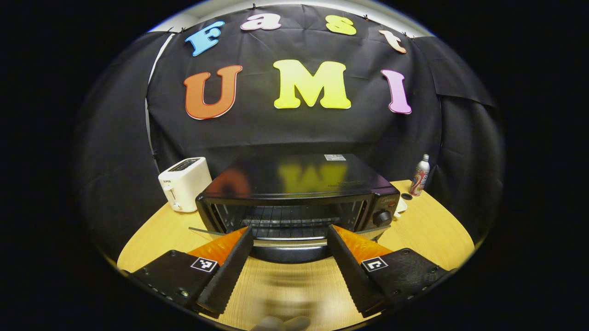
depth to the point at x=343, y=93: 56.2cm.
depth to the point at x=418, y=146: 62.5cm.
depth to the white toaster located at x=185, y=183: 36.0cm.
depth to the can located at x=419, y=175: 39.9cm.
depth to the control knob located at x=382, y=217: 18.9cm.
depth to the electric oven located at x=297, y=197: 18.4cm.
